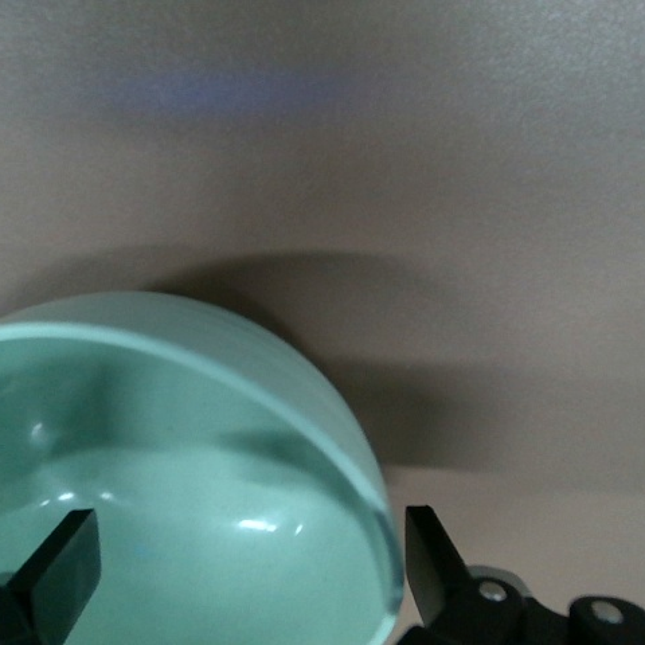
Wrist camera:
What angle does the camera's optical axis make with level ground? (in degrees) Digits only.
60
